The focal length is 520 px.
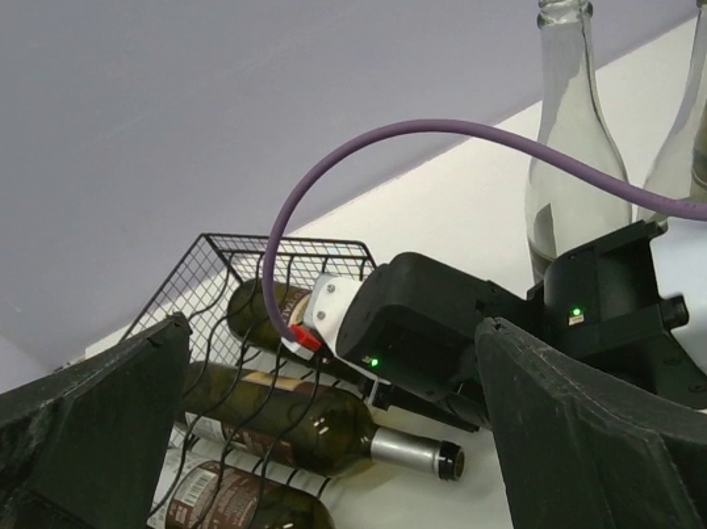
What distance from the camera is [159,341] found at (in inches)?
5.13

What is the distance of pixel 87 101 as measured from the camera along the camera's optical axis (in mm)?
564

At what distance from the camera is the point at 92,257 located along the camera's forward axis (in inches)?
26.45

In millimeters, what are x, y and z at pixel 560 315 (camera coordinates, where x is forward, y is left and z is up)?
(242, -98, -24)

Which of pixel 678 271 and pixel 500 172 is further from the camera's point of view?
pixel 500 172

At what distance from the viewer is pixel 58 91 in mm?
548

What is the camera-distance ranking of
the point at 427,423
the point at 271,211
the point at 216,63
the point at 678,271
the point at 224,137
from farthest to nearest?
the point at 271,211 → the point at 224,137 → the point at 216,63 → the point at 427,423 → the point at 678,271

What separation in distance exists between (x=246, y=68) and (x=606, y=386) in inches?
23.55

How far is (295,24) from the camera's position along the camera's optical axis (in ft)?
1.953

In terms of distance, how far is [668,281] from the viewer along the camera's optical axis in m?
0.206

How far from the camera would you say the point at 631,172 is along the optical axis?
60.5 cm

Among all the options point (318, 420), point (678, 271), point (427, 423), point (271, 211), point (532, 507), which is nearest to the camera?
point (532, 507)

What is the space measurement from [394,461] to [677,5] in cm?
80.7

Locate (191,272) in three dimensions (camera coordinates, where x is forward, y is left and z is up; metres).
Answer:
(0.735, 0.232, -0.011)

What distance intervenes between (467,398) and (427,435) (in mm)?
215

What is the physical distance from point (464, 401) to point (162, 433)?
17.6 cm

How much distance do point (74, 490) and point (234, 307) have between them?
479 mm

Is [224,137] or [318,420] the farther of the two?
[224,137]

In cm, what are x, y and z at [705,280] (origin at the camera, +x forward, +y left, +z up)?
(19.6, -13.6, -0.6)

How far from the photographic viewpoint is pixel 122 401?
109 millimetres

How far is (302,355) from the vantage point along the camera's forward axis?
1.203 ft

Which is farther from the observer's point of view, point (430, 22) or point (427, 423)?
point (430, 22)

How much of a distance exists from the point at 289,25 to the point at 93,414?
58.3 centimetres
